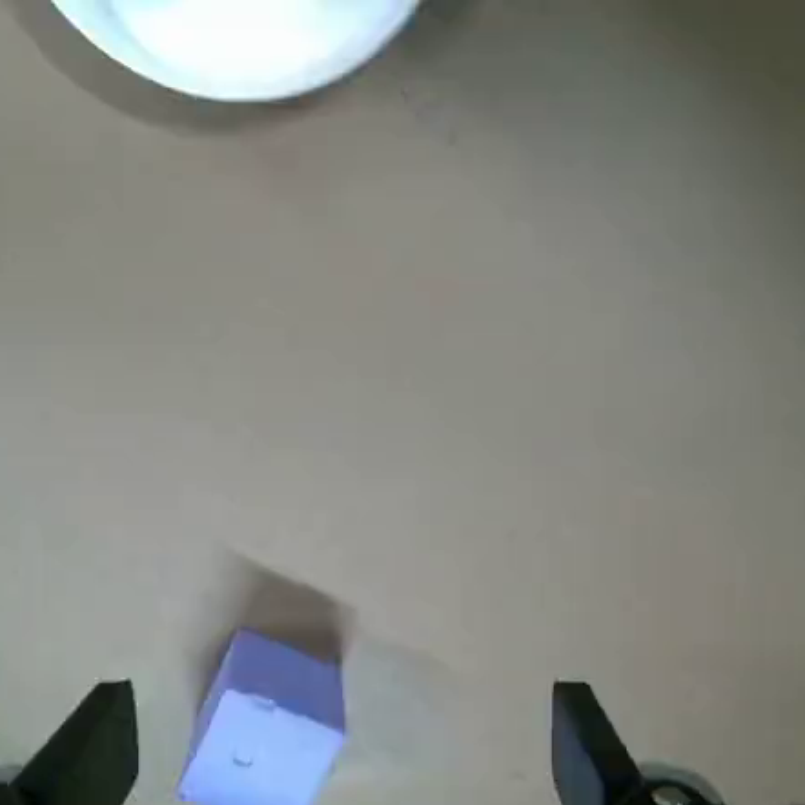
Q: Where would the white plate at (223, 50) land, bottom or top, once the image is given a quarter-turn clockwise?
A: top
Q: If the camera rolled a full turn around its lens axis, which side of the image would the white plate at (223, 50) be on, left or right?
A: left
